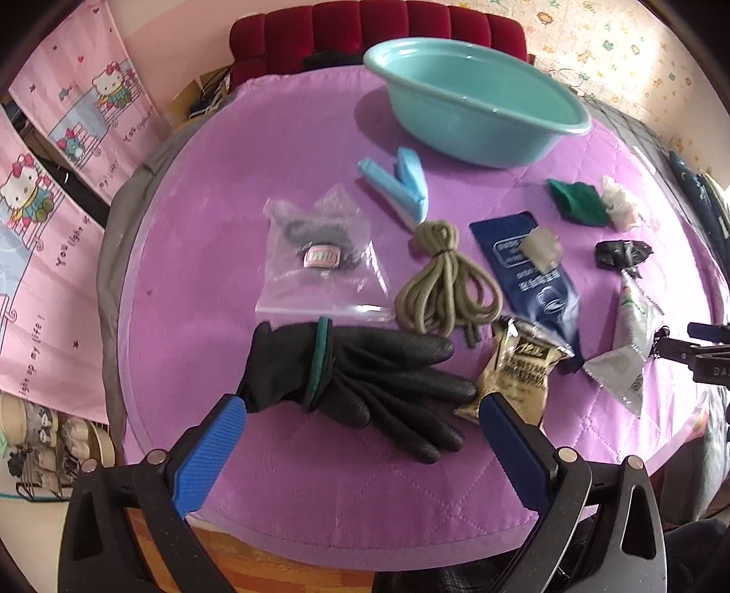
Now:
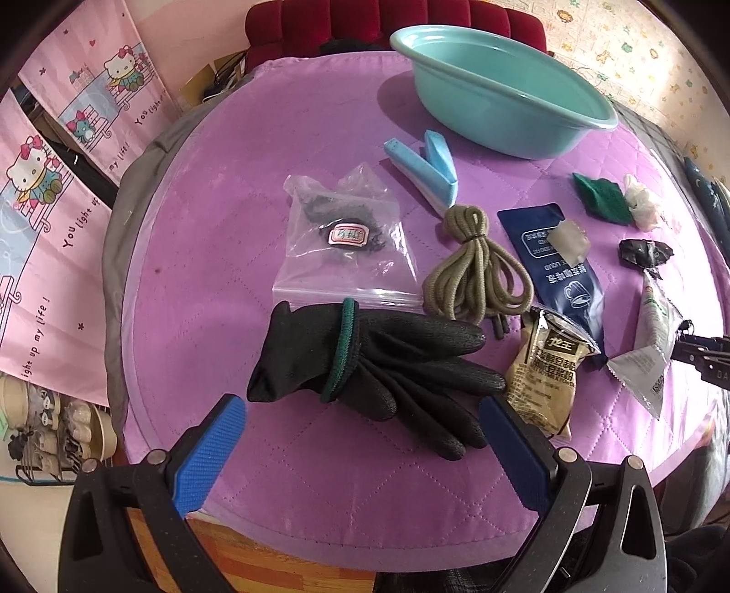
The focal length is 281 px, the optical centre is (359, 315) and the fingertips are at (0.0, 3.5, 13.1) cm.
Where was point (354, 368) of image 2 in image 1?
[329, 381]
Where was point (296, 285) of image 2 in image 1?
[277, 304]
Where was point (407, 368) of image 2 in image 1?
[379, 379]
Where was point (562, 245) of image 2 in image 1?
[534, 253]
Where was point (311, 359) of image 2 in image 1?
[288, 375]
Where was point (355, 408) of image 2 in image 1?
[333, 417]
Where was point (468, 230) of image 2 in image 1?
[437, 245]
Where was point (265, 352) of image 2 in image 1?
[248, 368]
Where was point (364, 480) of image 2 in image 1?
[347, 484]
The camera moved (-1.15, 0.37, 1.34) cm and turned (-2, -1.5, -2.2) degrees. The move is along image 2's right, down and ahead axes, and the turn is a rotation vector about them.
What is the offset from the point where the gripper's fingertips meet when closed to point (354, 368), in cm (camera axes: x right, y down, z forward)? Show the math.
In image 1: (329, 381)
Lens distortion: small
Without the rotation = (329, 381) rotated by (2, 1.5, 2.2) degrees = (334, 370)
Parallax in x = 334 - 354 = -20 px
Pixels from centre = 334 - 359 = -25 px
Depth = (focal length * move right - pixels from centre * move ahead) / parallax = (281 * (-1.15) - (-25) * 1.34) / (-20) = (-323.15 - (-33.5)) / (-20) = -289.65 / (-20) = 14.5 cm
Right of the camera = (x - centre x) * depth / focal length = (354 - 359) * 14.5 / 281 = -0.3 cm
Down from the camera = (y - centre y) * depth / focal length = (368 - 315) * 14.5 / 281 = 2.7 cm
Offset = (right, down, depth) - fingertips = (-0.3, 2.7, 14.5) - (0.0, 3.5, 13.1) = (-0.3, -0.8, 1.4) cm
If I closed now, would that point be between the fingertips? no
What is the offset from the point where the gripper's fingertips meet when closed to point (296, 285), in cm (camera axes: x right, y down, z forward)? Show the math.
In image 1: (277, 304)
Lens distortion: too large to triangulate
Estimated depth ≈ 18.8 cm
Right of the camera ≈ -4.4 cm
Down from the camera ≈ -2.0 cm
Offset = (right, down, depth) - fingertips = (-4.4, -2.0, 18.8) - (0.0, 3.5, 13.1) = (-4.4, -5.5, 5.7) cm
If I closed now, would that point be between the fingertips? no
